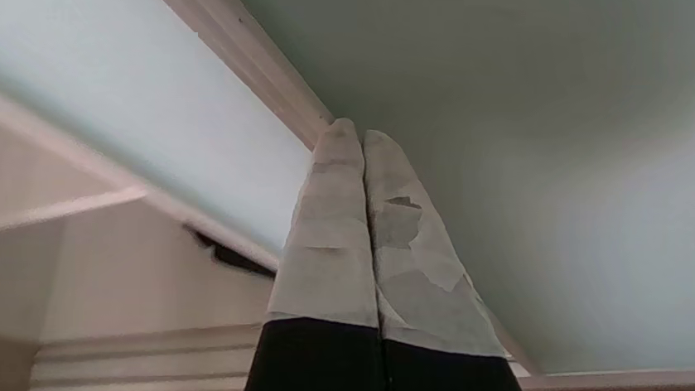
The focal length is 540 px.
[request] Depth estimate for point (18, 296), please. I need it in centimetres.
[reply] 91.2
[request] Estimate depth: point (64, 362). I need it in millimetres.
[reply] 943
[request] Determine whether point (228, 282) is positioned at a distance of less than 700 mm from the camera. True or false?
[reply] False
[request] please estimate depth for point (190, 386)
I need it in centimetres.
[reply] 85.6
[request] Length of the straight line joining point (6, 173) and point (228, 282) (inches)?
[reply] 19.4
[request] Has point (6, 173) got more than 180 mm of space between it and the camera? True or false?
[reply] True
